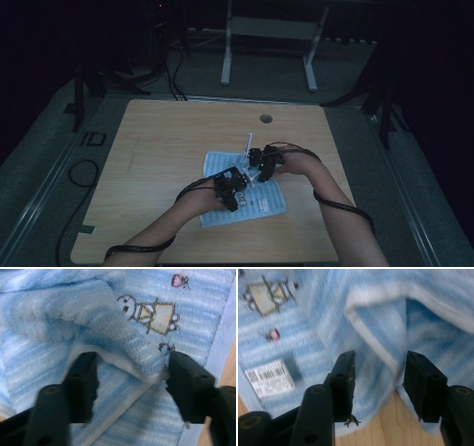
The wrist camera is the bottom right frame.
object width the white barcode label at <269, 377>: 3.5 cm
